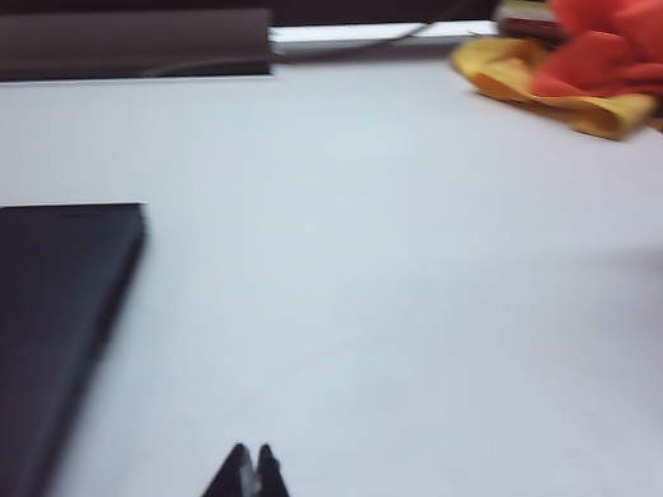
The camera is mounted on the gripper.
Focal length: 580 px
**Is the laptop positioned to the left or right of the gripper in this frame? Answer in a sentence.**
For the laptop, it's left.

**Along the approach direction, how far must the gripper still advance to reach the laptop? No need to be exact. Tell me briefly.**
Approx. 18cm.

